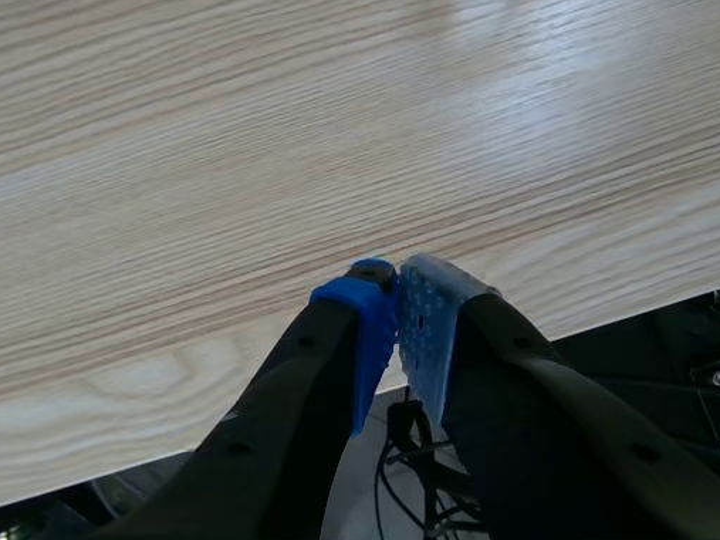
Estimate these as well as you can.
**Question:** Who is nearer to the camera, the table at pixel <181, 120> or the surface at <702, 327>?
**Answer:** The table at pixel <181, 120>.

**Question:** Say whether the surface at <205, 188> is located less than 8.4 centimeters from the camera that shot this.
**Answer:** No.

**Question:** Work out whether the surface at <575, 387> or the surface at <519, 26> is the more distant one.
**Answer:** The surface at <519, 26>.

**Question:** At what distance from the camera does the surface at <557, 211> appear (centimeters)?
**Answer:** Around 19.4 centimeters.

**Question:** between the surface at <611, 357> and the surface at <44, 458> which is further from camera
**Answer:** The surface at <611, 357>.

